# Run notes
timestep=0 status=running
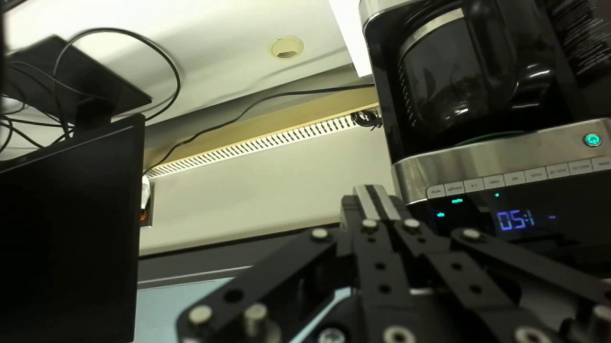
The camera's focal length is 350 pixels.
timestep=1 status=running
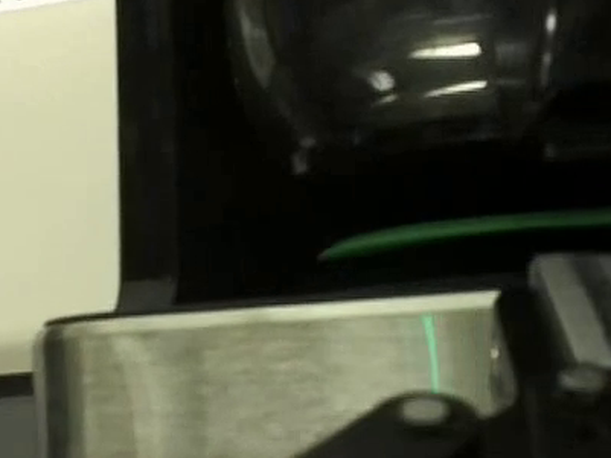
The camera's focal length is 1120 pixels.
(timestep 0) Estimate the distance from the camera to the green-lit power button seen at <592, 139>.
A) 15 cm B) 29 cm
B)
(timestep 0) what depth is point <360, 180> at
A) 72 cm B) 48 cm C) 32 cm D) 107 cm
A)
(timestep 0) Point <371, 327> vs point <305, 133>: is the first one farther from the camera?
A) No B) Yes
A)
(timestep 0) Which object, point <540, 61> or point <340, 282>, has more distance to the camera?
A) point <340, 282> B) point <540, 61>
B)
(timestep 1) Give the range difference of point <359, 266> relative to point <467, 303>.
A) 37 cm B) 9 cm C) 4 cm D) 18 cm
C)
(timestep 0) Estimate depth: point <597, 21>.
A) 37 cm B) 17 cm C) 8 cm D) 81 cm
A)
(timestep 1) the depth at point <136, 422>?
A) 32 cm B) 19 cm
B)
